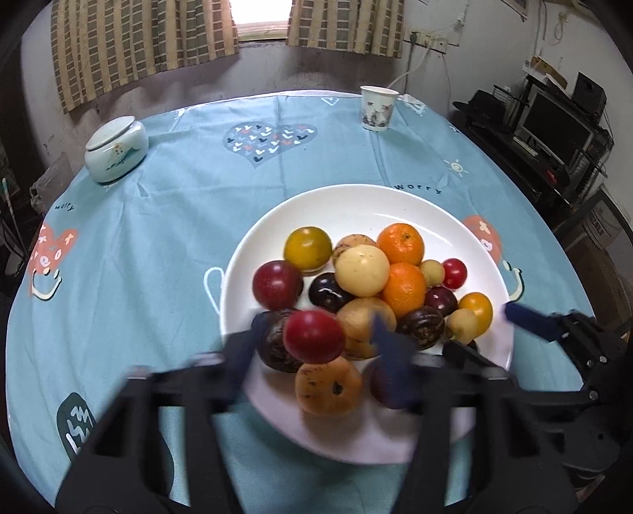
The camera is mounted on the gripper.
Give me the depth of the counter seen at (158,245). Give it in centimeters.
23.1 centimeters
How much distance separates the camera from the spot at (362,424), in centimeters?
13.9 centimeters
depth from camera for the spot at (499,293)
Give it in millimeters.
185 millimeters
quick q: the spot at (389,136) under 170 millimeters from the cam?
no
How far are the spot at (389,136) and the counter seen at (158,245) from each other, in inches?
16.3 inches
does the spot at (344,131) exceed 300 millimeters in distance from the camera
yes
